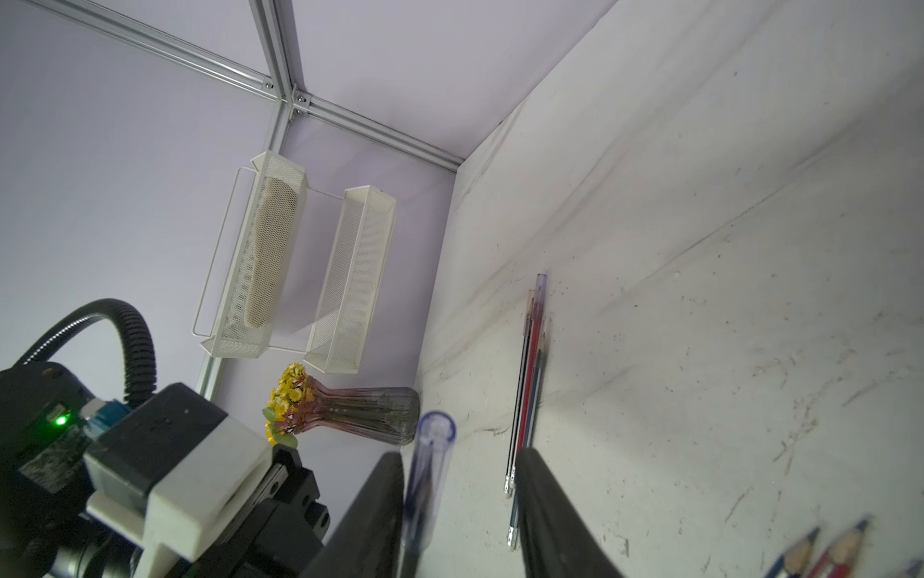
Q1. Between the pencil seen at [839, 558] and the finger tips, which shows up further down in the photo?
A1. The pencil seen at [839, 558].

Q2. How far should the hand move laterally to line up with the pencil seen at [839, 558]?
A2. 144mm right.

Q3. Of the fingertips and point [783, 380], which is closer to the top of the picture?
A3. Point [783, 380].

